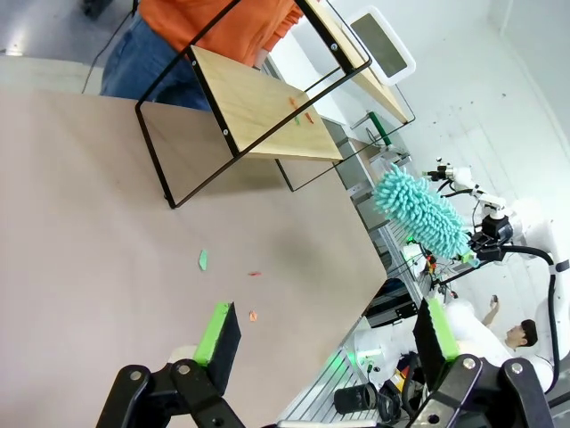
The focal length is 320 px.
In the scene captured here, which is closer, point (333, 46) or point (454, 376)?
point (454, 376)

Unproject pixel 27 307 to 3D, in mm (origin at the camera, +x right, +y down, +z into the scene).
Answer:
(-274, 94, 255)

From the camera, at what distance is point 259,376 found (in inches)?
18.86

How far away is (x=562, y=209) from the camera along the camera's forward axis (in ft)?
9.070

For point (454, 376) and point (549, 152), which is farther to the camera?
point (549, 152)

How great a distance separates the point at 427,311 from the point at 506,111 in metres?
4.058

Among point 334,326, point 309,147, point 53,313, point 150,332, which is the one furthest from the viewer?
point 334,326

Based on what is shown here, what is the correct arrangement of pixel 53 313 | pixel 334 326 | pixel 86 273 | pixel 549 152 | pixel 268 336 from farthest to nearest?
pixel 549 152 > pixel 334 326 > pixel 268 336 > pixel 86 273 > pixel 53 313

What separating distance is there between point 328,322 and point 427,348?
617mm

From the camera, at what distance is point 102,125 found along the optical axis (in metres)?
0.441

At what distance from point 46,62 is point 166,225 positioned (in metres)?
1.469

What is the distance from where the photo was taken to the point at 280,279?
64.4 cm

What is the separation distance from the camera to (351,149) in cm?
194.6

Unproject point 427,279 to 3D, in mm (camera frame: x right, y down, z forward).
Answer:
(1072, 454, 2225)

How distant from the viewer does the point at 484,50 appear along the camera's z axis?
3.001 meters

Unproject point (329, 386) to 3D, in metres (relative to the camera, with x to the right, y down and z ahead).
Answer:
(0.126, 0.468, 0.812)

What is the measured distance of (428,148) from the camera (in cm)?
360.3

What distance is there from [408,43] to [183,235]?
3.631m

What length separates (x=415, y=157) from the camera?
370.5 cm

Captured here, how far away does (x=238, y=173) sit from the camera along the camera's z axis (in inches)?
27.10

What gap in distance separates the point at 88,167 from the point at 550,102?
4.226 m

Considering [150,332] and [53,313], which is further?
[150,332]

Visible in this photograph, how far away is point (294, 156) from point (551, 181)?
384.1cm
